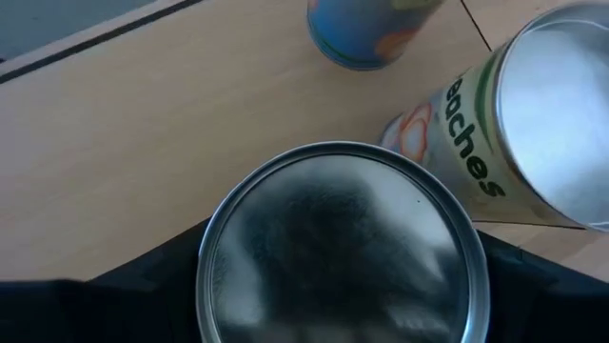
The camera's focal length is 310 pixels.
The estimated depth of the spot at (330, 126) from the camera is 18 cm.
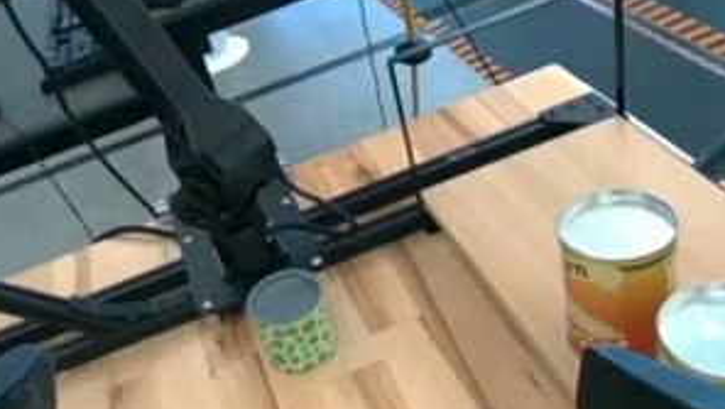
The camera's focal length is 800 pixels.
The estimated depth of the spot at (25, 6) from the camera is 133 cm.
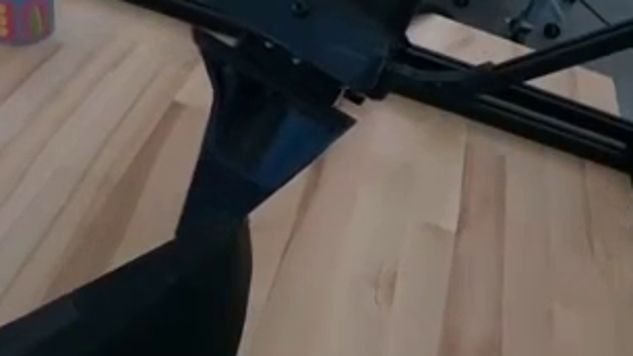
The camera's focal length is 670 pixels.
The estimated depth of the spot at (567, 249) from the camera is 61 cm.
